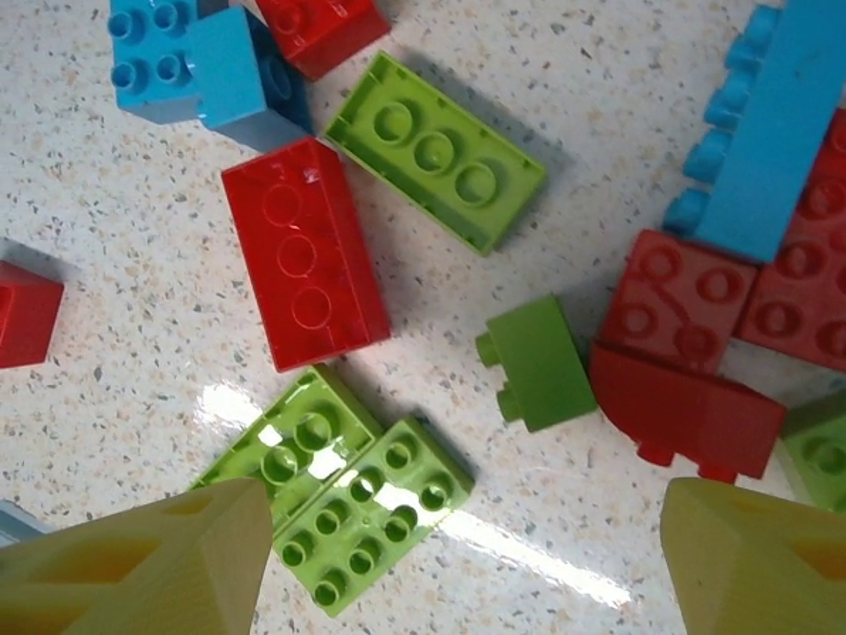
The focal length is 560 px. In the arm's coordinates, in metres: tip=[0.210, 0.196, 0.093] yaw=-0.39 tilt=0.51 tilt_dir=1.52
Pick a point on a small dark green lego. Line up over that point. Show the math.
Small dark green lego: at (540, 365)
Going straight down, the gripper lands at: (512, 413)
Error right in the image: about 0.011 m
Error up in the image: about 0.018 m
Image right, in the arm's axes = (cos(yaw), sin(yaw)) = (cos(-0.39), sin(-0.39)) = (0.925, -0.380)
Image up, in the arm's axes = (-sin(yaw), cos(yaw)) = (0.380, 0.925)
Move = error right * image right + error up * image up = 0.011 * (0.925, -0.380) + 0.018 * (0.380, 0.925) = (0.017, 0.012) m
Target = tip + move = (0.210, 0.196) + (0.017, 0.012) = (0.227, 0.208) m
Length of the move = sqrt(0.017^2 + 0.012^2) = 0.021 m
Lined up to begin with (within 0.02 m)? 0.021 >= 0.02, so no
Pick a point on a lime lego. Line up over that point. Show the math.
Lime lego: at (433, 149)
Going straight down, the gripper lands at: (512, 413)
Error right in the image: about -0.022 m
Error up in the image: about 0.082 m
Image right, in the arm's axes = (cos(yaw), sin(yaw)) = (cos(-0.39), sin(-0.39)) = (0.925, -0.380)
Image up, in the arm's axes = (-sin(yaw), cos(yaw)) = (0.380, 0.925)
Move = error right * image right + error up * image up = -0.022 * (0.925, -0.380) + 0.082 * (0.380, 0.925) = (0.011, 0.084) m
Target = tip + move = (0.210, 0.196) + (0.011, 0.084) = (0.221, 0.280) m
Length of the move = sqrt(0.011^2 + 0.084^2) = 0.085 m
Lined up to begin with (within 0.02 m)? 0.085 >= 0.02, so no
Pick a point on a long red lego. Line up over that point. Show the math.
Long red lego: at (305, 252)
Going straight down, the gripper lands at: (512, 413)
Error right in the image: about -0.059 m
Error up in the image: about 0.051 m
Image right, in the arm's axes = (cos(yaw), sin(yaw)) = (cos(-0.39), sin(-0.39)) = (0.925, -0.380)
Image up, in the arm's axes = (-sin(yaw), cos(yaw)) = (0.380, 0.925)
Move = error right * image right + error up * image up = -0.059 * (0.925, -0.380) + 0.051 * (0.380, 0.925) = (-0.035, 0.070) m
Target = tip + move = (0.210, 0.196) + (-0.035, 0.070) = (0.175, 0.266) m
Length of the move = sqrt((-0.035)^2 + 0.070^2) = 0.078 m
Lined up to begin with (within 0.02 m)? 0.078 >= 0.02, so no
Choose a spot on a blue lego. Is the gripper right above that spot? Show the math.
Blue lego: at (774, 124)
Going straight down, the gripper lands at: (512, 413)
Error right in the image: about 0.067 m
Error up in the image: about 0.076 m
Image right, in the arm's axes = (cos(yaw), sin(yaw)) = (cos(-0.39), sin(-0.39)) = (0.925, -0.380)
Image up, in the arm's axes = (-sin(yaw), cos(yaw)) = (0.380, 0.925)
Move = error right * image right + error up * image up = 0.067 * (0.925, -0.380) + 0.076 * (0.380, 0.925) = (0.091, 0.045) m
Target = tip + move = (0.210, 0.196) + (0.091, 0.045) = (0.301, 0.241) m
Length of the move = sqrt(0.091^2 + 0.045^2) = 0.102 m
Lined up (within 0.02 m)? 0.102 >= 0.02, so no
